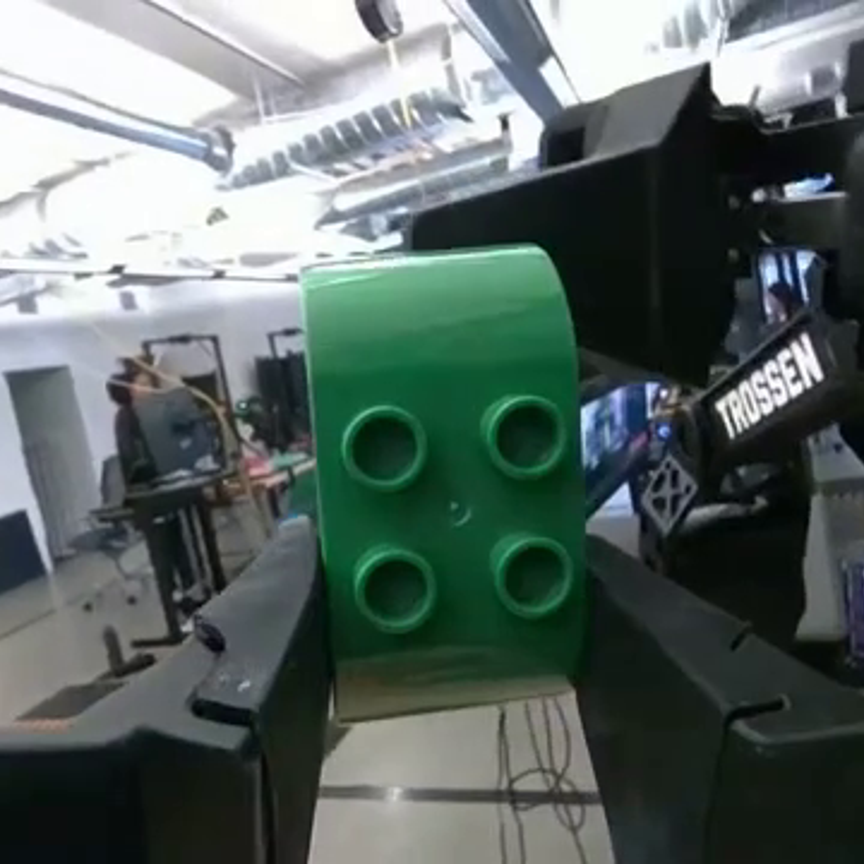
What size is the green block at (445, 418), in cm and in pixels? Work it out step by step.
Actual size: about 5.5 cm
Edge pixels: (434, 259), (467, 704)
Size in pixels = sqrt((467 - 434)^2 + (704 - 259)^2) = 446 px
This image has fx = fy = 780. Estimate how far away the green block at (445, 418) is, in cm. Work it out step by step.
Depth = focal length * actual size / size in pixels = 780 * 5.5 / 446 = 9.6 cm
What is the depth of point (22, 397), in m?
6.112
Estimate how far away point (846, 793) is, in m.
0.047
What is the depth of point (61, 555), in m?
6.264
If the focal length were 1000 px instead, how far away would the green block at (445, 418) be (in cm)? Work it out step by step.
Depth = focal length * actual size / size in pixels = 1000 * 5.5 / 446 = 12.3 cm
